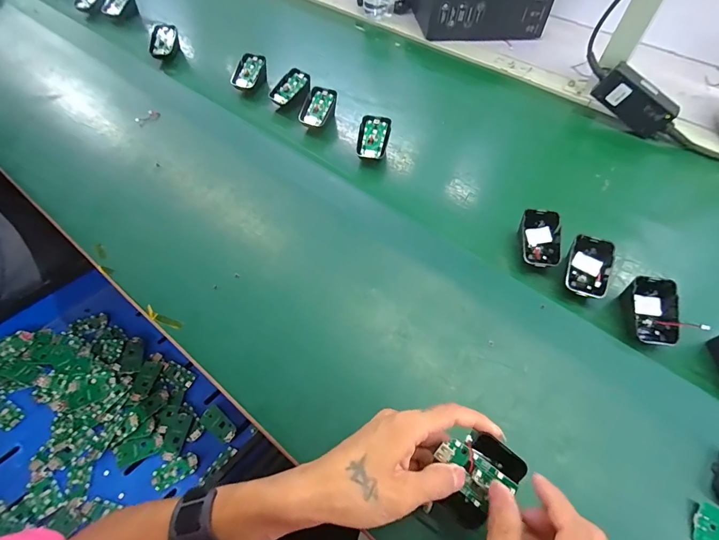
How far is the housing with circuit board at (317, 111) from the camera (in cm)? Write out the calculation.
Edges: (327, 88), (310, 129)
True span ≈ 6.9 cm
Span in pixels = sqrt((327 - 310)^2 + (129 - 88)^2) = 44 px
Focal length ≈ 370 px
Depth = focal length * true span / span in pixels = 370 * 6.9 / 44 = 58.0 cm
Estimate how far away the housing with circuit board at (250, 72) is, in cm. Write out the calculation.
Edges: (248, 53), (248, 91)
True span ≈ 6.5 cm
Span in pixels = 91 - 53 = 38 px
Depth = focal length * true span / span in pixels = 370 * 6.5 / 38 = 63.3 cm
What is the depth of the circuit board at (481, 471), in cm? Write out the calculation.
Edges: (440, 445), (487, 506)
True span ≈ 5.9 cm
Span in pixels = sqrt((487 - 440)^2 + (506 - 445)^2) = 77 px
Depth = focal length * true span / span in pixels = 370 * 5.9 / 77 = 28.4 cm
